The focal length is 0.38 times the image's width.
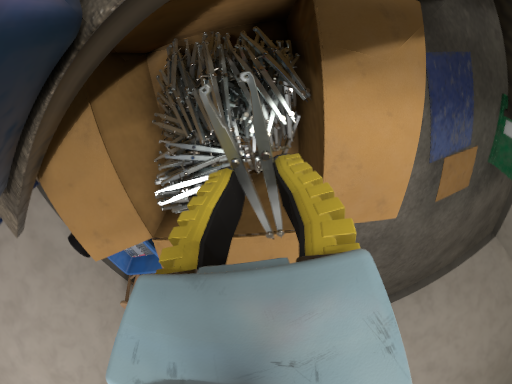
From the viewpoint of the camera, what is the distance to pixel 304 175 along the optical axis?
10.2 centimetres

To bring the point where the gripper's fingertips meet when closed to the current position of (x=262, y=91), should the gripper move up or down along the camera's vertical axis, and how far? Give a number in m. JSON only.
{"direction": "up", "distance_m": 0.129}

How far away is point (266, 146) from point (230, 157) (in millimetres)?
25

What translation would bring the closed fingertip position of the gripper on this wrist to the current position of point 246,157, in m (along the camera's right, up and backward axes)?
(-0.007, 0.014, 0.019)

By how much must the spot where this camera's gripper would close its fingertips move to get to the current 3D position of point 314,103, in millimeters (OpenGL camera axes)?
(79, 114, -100)

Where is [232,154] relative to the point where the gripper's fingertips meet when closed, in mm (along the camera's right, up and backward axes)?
(-17, 17, 15)

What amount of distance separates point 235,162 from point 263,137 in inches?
0.96

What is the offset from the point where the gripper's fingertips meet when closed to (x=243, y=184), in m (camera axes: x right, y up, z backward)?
(-0.010, -0.003, -0.001)

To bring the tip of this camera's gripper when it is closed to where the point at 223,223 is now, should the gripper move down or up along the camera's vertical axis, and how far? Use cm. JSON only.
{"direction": "down", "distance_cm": 2.6}

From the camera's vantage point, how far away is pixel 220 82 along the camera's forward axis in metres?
0.248

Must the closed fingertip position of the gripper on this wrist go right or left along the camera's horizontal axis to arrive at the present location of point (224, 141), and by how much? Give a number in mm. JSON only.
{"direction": "left", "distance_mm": 21}

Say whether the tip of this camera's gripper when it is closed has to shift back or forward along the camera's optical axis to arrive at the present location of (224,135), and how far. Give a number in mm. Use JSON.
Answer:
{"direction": "back", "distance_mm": 24}

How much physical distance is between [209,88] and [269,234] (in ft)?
0.422

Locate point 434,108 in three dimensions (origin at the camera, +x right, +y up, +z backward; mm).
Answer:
(967, 452, -664)

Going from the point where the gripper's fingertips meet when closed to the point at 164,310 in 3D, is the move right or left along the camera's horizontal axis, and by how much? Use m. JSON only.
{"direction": "left", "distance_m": 0.028}

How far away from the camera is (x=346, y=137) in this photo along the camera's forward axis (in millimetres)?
220

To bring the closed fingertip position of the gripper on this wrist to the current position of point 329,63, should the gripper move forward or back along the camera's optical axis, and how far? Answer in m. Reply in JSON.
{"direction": "forward", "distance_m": 0.031}

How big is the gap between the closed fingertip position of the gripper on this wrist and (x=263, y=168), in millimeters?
12

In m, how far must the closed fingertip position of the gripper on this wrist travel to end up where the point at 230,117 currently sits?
0.156

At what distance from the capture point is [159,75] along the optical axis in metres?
0.343
